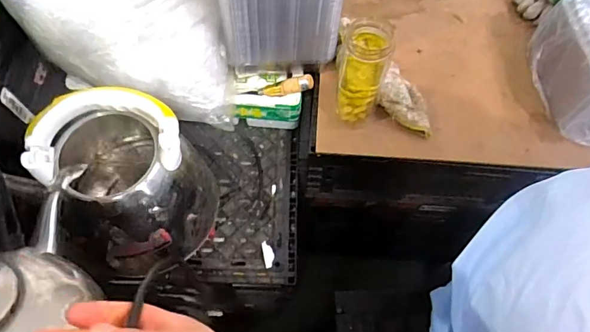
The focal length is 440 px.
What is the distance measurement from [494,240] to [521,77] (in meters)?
0.385

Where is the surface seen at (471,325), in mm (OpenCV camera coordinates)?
(180, 162, 444)

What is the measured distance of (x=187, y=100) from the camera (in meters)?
0.666

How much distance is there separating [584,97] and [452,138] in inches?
7.36

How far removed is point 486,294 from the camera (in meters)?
0.426

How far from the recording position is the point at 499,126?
69.8 centimetres

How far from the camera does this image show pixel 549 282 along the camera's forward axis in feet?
1.154

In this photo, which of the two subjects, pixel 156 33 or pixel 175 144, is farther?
pixel 156 33

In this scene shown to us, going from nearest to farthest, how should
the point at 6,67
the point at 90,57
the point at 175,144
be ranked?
the point at 175,144
the point at 90,57
the point at 6,67

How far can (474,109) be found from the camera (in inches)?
27.75

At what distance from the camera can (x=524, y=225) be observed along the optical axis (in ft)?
1.412

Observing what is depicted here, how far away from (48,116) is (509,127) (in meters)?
0.659

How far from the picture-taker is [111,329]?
25.5 centimetres

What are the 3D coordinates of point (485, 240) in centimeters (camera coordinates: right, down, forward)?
(20.6, 8.0, 47.3)

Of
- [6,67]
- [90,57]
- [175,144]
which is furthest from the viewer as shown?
[6,67]

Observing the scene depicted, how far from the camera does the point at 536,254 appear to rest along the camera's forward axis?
38.6 cm

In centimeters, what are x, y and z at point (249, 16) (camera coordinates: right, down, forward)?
(-6.2, -20.5, 60.4)

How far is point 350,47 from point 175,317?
0.411 meters

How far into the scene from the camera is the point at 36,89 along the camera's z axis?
76.1 cm

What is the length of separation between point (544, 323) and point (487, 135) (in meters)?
0.401

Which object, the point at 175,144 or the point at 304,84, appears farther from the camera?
the point at 304,84

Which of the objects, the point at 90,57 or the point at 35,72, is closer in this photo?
the point at 90,57

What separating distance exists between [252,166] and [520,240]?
17.74 inches
